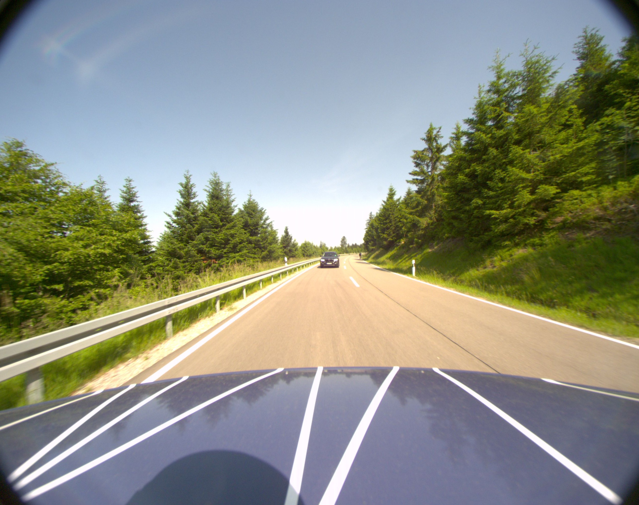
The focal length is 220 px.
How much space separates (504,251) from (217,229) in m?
21.6

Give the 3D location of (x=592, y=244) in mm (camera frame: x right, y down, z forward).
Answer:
(9358, -353, 7724)

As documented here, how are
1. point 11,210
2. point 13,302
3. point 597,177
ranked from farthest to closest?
point 597,177
point 11,210
point 13,302

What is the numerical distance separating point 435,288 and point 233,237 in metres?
18.5

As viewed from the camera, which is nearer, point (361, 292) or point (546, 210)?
point (361, 292)

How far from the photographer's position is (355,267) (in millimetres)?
22894

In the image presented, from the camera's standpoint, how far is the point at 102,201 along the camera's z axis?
9.97 metres

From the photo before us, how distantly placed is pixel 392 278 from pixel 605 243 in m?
8.63

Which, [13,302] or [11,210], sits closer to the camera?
[13,302]

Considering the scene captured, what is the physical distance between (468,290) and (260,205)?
22549 mm

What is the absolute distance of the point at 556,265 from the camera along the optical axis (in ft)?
26.6

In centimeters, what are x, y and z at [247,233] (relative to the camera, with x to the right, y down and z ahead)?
(-811, -243, 2498)

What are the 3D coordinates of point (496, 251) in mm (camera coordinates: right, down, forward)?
(9227, -165, 11786)

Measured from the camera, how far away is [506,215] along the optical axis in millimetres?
11139

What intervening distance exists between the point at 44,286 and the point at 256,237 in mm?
16714

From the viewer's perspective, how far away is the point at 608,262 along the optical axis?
6903 millimetres

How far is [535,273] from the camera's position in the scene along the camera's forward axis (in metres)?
8.50

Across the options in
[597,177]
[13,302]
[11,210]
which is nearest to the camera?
[13,302]

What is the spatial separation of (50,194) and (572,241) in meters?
21.1

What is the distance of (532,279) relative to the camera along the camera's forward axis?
8.42 m

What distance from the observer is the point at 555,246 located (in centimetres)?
900

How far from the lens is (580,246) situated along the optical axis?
8117 millimetres
